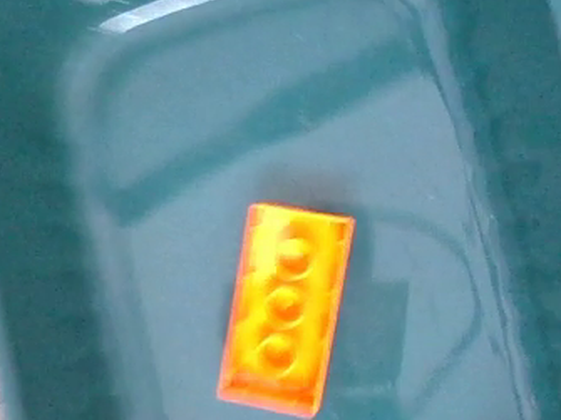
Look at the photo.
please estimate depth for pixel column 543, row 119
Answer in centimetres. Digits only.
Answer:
17.8
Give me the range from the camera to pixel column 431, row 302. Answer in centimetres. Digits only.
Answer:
22.3
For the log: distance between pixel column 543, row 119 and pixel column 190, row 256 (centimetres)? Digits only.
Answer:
11.9
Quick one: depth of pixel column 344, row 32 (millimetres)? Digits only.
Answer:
226
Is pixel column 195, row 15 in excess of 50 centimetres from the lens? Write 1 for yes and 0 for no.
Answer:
0
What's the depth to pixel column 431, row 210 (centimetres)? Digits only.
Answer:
22.4
